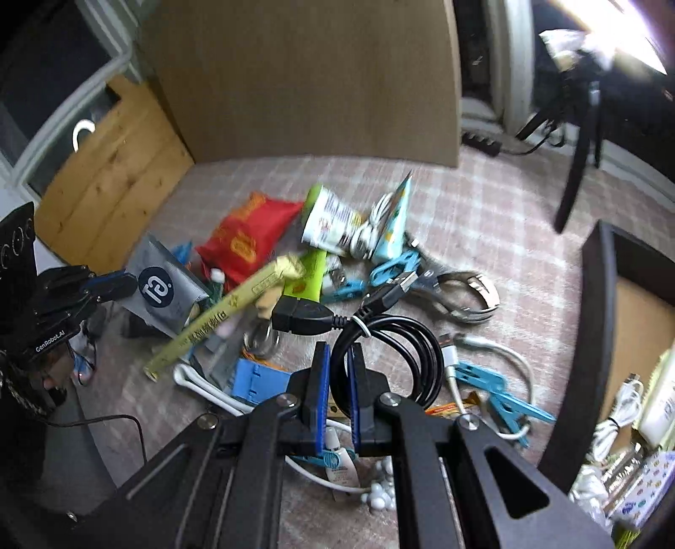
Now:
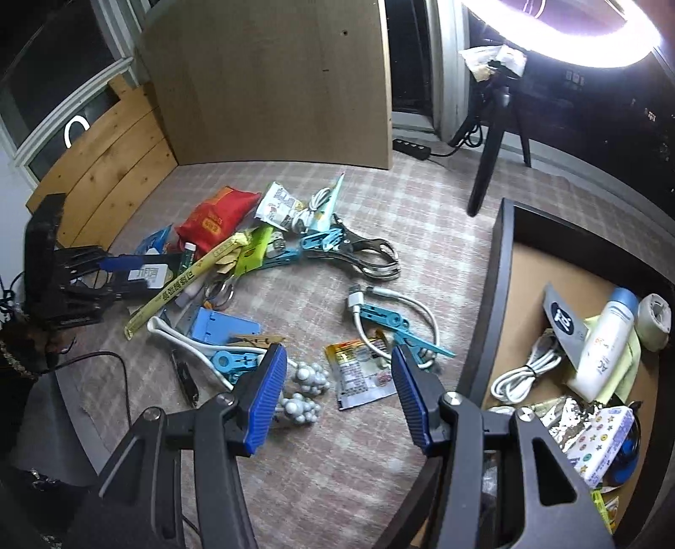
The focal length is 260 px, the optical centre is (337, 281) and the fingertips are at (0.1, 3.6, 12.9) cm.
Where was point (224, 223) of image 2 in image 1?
[258, 244]
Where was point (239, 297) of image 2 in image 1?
[288, 343]
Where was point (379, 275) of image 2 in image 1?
[471, 320]
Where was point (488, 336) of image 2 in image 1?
[595, 397]
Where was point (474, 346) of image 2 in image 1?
[573, 404]
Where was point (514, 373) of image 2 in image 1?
[601, 428]
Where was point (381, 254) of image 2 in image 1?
[469, 289]
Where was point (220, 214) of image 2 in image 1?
[253, 233]
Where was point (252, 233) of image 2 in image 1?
[300, 260]
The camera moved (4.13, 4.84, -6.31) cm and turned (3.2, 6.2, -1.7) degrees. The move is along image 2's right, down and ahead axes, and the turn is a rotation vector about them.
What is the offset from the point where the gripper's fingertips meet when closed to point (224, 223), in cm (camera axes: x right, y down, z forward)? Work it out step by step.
Match in image 1: (258, 244)
Lens distortion: too large to triangulate
Depth ~ 29.9 cm
Right of the camera ~ -14.3 cm
Down from the camera ~ -7.3 cm
Offset = (right, down, depth) - fingertips = (-14.3, -7.3, 29.9) - (0.1, 3.6, 12.9) = (-14.4, -10.9, 17.0) cm
Between the fingers? no
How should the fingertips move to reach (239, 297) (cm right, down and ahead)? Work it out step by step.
Match in image 1: (288, 343)
Lens distortion: small
Corrected for the turn = (288, 343) rotated by (-3.2, -6.2, 1.7) degrees = (255, 359)
Shift in y = 359 - 297 = 62 px
Pixels from centre = 359 - 281 = 78 px
Depth = (focal length * move down - pixels from centre * move ahead) / shift = (260 * 4.84 - 78 * (-6.31)) / 62 = (1258.4 - (-492.18)) / 62 = 1750.58 / 62 = 28.2 cm
Right of the camera ~ -11.2 cm
Down from the camera ~ 1.8 cm
Offset = (right, down, depth) - fingertips = (-11.2, 1.8, 28.2) - (0.1, 3.6, 12.9) = (-11.3, -1.8, 15.3) cm
Between the fingers? no
